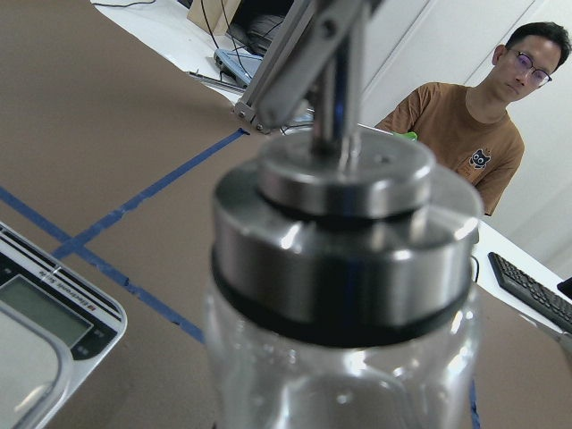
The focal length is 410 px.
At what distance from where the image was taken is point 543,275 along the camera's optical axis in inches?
47.98

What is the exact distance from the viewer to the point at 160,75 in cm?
60.4

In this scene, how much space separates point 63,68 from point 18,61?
48 mm

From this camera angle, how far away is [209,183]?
1.534 ft

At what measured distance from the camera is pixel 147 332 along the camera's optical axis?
29.0 centimetres

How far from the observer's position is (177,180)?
1.450 ft

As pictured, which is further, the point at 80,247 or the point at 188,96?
the point at 188,96

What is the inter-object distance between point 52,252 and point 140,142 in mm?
190

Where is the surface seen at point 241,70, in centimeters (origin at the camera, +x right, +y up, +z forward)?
(-11.3, 35.7, 103.1)

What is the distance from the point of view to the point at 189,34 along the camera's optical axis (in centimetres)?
113.2

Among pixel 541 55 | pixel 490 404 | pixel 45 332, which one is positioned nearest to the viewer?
pixel 45 332

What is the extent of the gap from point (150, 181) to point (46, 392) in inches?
9.77

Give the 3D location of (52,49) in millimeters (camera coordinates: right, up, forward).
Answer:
(-284, 198, 498)

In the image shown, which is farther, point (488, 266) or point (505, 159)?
point (505, 159)

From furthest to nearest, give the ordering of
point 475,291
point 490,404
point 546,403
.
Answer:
point 475,291 → point 546,403 → point 490,404

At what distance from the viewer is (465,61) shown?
2.246 m

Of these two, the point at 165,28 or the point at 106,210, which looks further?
the point at 165,28

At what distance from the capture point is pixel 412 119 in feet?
4.849

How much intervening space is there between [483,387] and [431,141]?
3.756ft

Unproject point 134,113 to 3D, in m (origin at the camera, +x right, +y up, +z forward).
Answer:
(-0.181, 0.118, 0.492)

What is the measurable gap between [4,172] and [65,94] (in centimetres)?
15.4

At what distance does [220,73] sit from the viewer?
101.9 cm

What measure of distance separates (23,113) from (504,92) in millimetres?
1417
